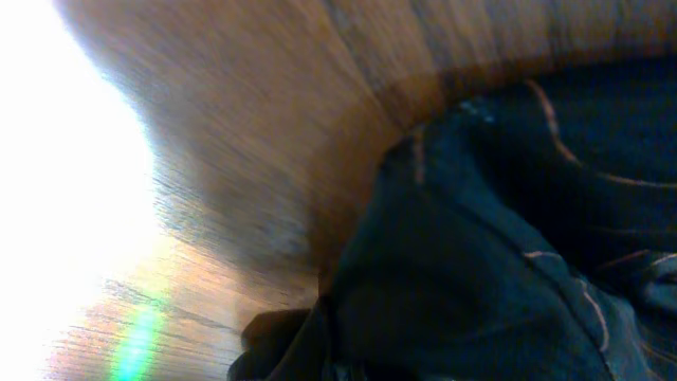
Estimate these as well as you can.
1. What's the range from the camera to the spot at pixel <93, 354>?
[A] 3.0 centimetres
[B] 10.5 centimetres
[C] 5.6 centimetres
B
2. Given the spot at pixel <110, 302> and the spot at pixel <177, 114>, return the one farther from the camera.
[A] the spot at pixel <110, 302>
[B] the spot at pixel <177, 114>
A
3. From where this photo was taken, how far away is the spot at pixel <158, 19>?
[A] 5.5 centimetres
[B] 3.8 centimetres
B
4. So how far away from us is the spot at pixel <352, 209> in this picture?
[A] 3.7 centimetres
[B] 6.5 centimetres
B
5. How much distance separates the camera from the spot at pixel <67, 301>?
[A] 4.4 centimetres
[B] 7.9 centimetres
B
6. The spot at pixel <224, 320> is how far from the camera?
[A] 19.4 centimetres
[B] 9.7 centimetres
B
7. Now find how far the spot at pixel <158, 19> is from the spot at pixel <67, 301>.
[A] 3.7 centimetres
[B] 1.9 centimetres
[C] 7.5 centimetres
C
